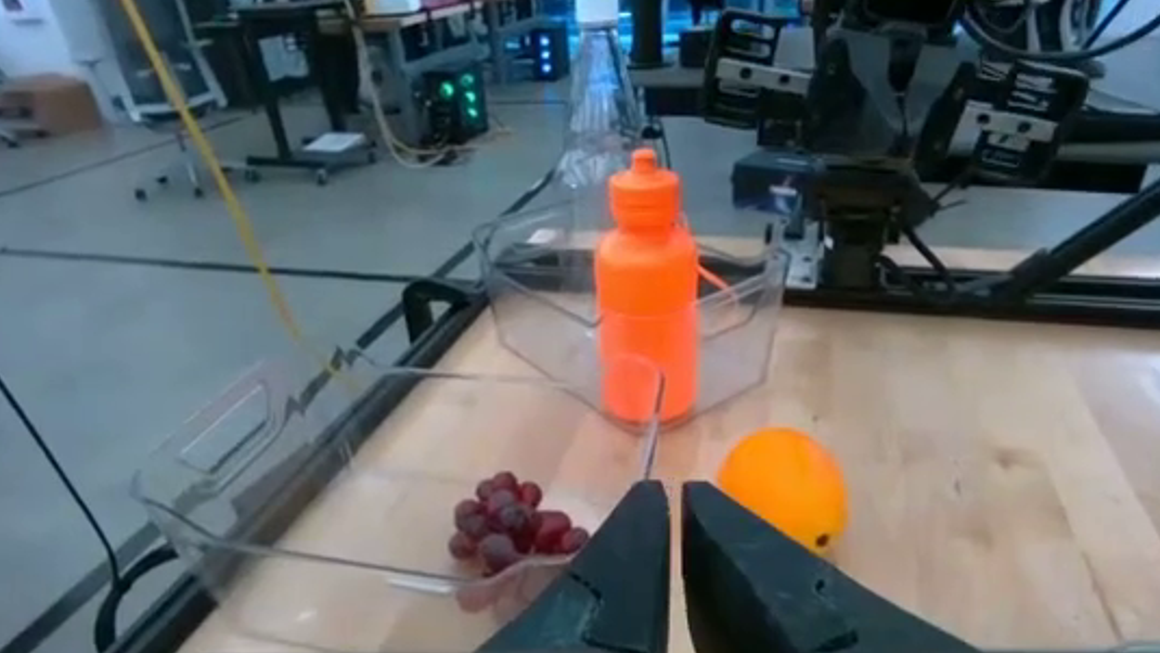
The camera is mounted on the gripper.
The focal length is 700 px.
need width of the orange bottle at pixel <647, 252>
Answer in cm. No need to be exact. 7
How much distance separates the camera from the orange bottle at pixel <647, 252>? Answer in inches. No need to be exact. 18
